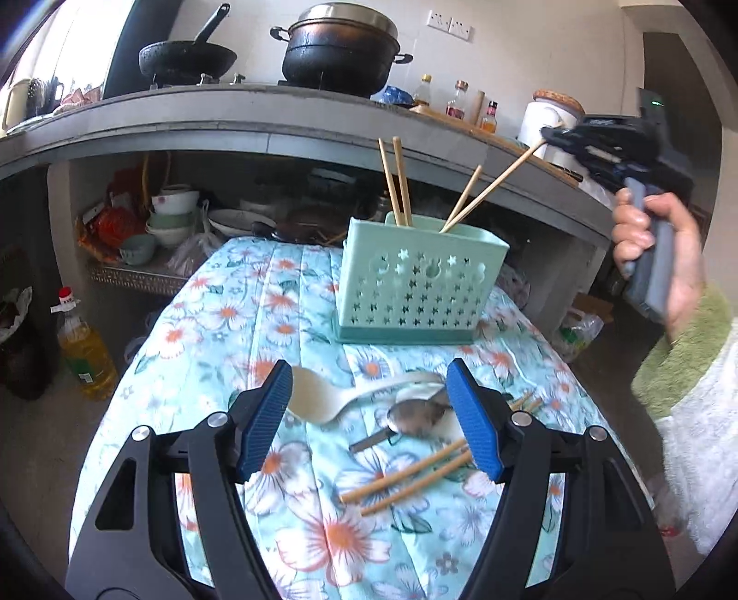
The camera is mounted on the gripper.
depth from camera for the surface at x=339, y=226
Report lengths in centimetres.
around 73.1 cm

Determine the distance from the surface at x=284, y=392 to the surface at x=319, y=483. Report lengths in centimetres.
around 10.7 cm

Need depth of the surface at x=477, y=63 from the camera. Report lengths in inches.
around 30.1 in

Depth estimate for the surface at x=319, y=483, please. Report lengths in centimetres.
around 16.1 cm

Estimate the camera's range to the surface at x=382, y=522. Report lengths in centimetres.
around 14.3 cm

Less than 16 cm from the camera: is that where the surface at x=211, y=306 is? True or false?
false

